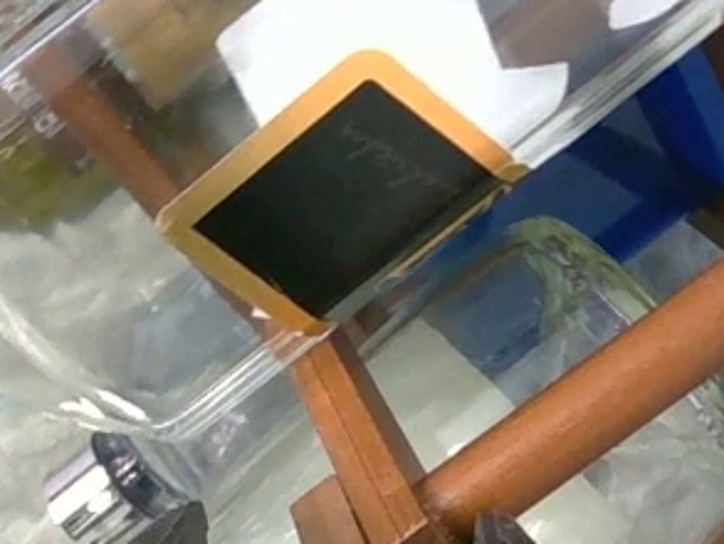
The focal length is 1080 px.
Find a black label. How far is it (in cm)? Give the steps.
Position in the image: (366, 186)
Edge pixels: (261, 279), (436, 130)
Size in the image = sqrt((436 - 261)**2 + (279 - 130)**2) = 230 px
Physical size ~ 3.4 cm
Distance = focal length * physical size / size in the image = 1080 * 3.4 / 230 = 16.0 cm
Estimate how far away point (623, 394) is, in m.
0.15
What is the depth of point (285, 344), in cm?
16.8
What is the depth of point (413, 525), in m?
0.15
